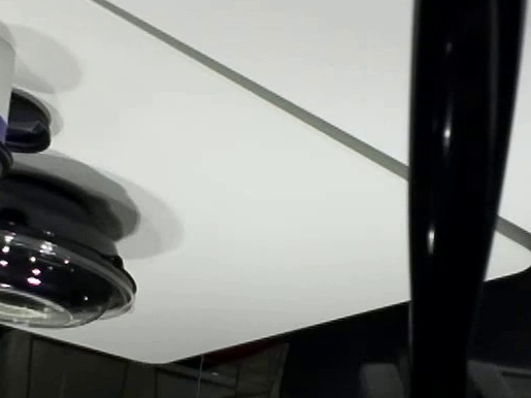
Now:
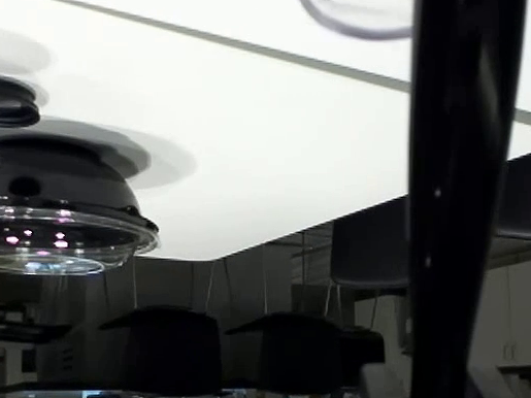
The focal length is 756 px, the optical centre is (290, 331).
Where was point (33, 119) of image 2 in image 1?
[41, 146]
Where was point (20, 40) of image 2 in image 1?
[56, 51]
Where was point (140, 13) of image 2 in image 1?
[185, 42]
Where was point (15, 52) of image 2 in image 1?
[47, 64]
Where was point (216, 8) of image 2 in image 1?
[259, 50]
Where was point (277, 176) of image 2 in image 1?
[259, 265]
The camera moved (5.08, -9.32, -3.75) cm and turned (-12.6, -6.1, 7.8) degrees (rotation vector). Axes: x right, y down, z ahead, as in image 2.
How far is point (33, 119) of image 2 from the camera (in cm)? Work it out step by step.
In image 1: (41, 146)
Lens distortion: small
With the camera's turn undone = (41, 146) rotated by (12.6, 6.1, -7.8) degrees = (77, -1)
Parallax in y = -1 - 119 = -120 px
Pixels from centre = -1 - 331 = -332 px
Depth = (focal length · move down - pixels from centre · move ahead) / parallax = (756 · (-9.32) - (-332) · (-3.75)) / (-120) = (-7045.92 - 1245) / (-120) = -8290.92 / (-120) = 69.1 cm
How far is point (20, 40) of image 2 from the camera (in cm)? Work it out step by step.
In image 1: (56, 51)
Lens distortion: small
With the camera's turn undone = (56, 51) rotated by (12.6, 6.1, -7.8) degrees = (71, -112)
Parallax in y = -112 - 40 = -152 px
Pixels from centre = -112 - 331 = -443 px
Depth = (focal length · move down - pixels from centre · move ahead) / parallax = (756 · (-9.32) - (-443) · (-3.75)) / (-152) = (-7045.92 - 1661.25) / (-152) = -8707.17 / (-152) = 57.3 cm
